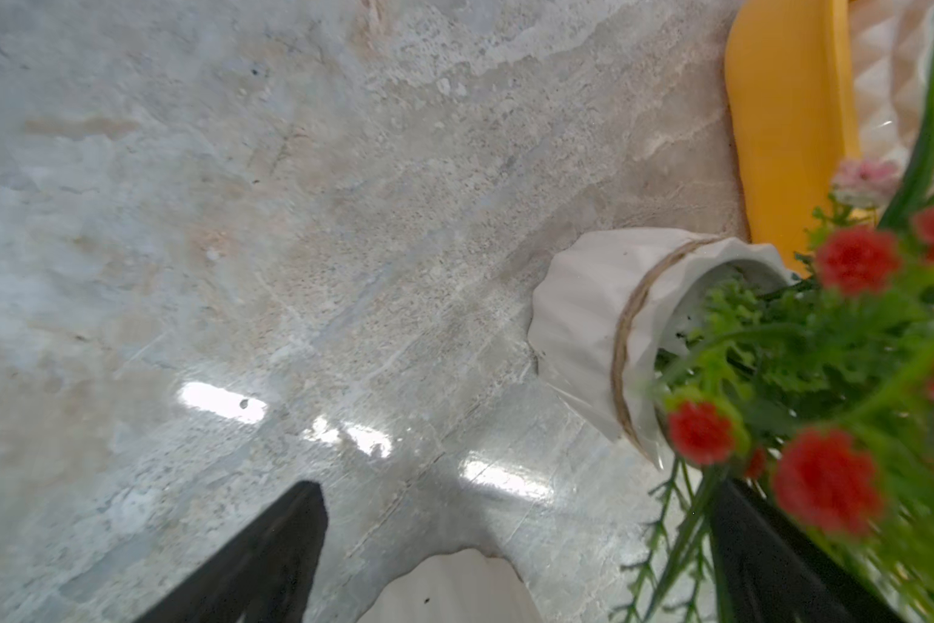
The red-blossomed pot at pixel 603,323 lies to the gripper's right.
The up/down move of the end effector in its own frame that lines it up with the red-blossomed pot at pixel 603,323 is 0.6cm up.
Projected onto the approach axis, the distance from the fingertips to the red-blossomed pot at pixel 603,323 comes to 5.8cm.
